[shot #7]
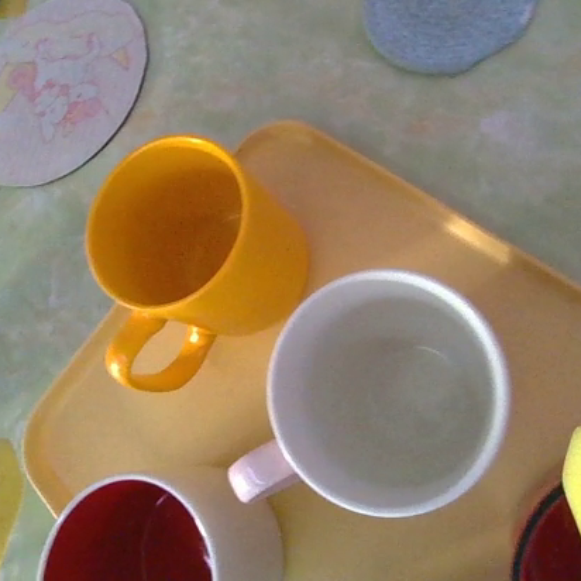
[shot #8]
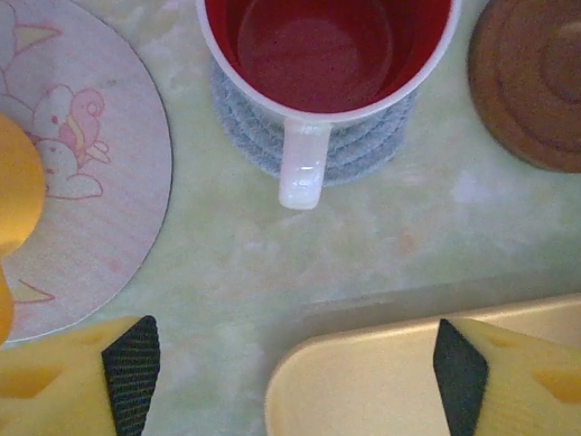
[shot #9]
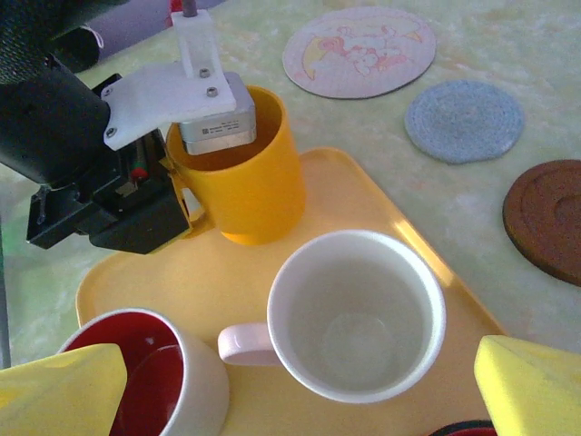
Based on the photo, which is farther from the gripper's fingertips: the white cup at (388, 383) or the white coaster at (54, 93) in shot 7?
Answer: the white coaster
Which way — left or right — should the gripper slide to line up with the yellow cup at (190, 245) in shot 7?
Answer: left
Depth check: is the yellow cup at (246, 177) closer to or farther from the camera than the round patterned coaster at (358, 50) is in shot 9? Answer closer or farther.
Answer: closer
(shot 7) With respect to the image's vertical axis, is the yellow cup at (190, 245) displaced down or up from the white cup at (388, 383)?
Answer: up
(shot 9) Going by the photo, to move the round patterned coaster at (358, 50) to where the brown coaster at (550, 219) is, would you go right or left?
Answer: right
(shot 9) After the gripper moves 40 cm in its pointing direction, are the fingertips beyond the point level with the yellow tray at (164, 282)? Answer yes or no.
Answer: yes
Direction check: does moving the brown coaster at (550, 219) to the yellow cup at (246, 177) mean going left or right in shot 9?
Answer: left
